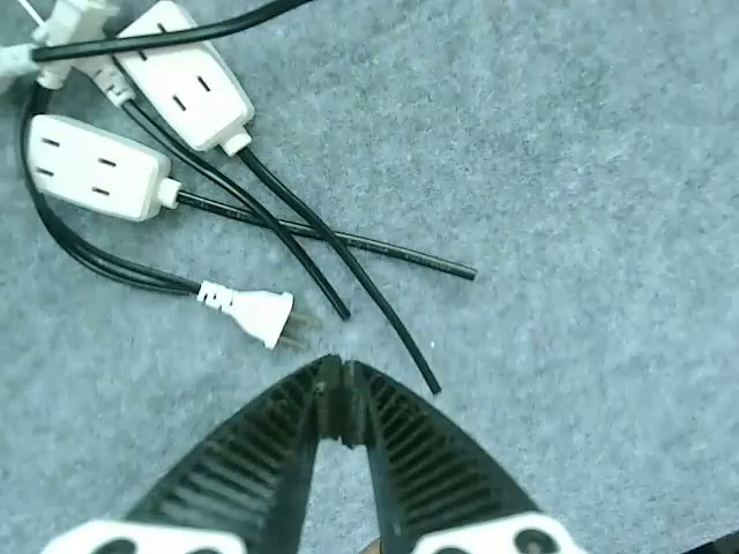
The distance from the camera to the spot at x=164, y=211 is 23 centimeters.
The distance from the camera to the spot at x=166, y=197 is 21 centimeters.
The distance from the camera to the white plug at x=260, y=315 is 23 centimeters.
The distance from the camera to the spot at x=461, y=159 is 22 centimeters.
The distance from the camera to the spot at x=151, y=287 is 23 centimeters.
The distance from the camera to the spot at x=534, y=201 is 22 centimeters.
